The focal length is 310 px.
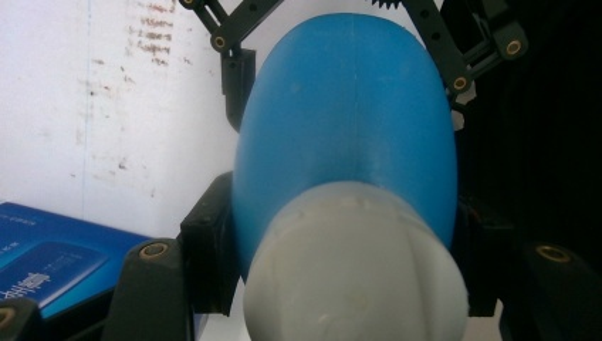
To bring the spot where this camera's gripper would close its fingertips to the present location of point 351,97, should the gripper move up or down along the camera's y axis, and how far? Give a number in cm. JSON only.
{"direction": "up", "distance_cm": 2.4}

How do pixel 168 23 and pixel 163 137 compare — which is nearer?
pixel 168 23

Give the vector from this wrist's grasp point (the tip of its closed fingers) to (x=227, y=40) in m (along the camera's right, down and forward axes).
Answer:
(-0.045, -0.070, 0.034)

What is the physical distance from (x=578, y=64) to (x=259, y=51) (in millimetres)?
315

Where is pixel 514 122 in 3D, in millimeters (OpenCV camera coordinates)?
(239, -54, 342)

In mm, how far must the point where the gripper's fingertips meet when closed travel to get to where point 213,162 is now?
226

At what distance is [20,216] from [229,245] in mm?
375

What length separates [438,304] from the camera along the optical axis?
51 millimetres

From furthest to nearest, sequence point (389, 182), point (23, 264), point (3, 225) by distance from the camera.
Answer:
point (3, 225), point (23, 264), point (389, 182)

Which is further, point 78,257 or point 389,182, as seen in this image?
point 78,257

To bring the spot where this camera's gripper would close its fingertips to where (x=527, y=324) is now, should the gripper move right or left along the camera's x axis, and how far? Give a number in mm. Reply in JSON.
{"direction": "right", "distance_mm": 34}

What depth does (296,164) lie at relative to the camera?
0.226 feet

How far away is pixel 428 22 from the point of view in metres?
0.13

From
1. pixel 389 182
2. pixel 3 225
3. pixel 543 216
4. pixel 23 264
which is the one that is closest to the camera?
pixel 389 182

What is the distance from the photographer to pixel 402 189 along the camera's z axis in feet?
0.22

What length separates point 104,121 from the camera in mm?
309

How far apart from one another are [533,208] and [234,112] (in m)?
0.37

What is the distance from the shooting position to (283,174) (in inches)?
2.76

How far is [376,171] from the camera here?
67 millimetres

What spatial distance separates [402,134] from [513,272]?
4.0cm

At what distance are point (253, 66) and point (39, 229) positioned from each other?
0.30 meters

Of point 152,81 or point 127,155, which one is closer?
point 152,81

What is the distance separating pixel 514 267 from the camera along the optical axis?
0.07 metres

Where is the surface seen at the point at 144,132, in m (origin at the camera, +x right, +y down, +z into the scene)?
(-0.159, -0.038, 0.310)

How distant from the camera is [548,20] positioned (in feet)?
1.04

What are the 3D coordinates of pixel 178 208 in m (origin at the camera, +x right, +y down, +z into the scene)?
(-0.134, 0.040, 0.334)

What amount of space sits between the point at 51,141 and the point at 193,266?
344mm
